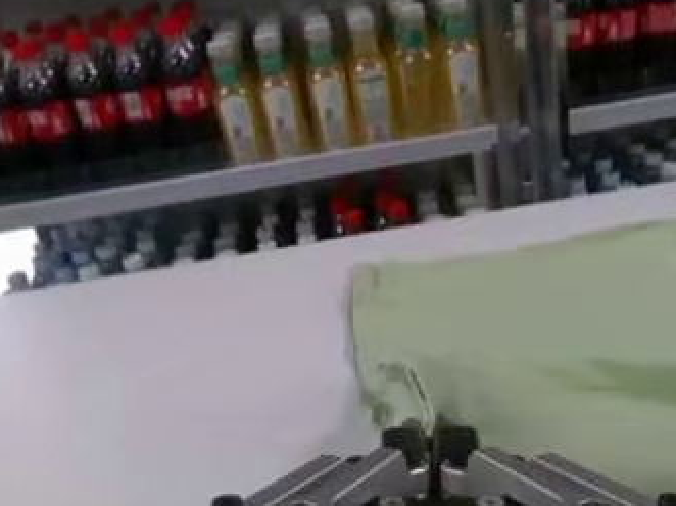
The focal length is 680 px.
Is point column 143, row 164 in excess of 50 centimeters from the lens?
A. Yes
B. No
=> A. Yes
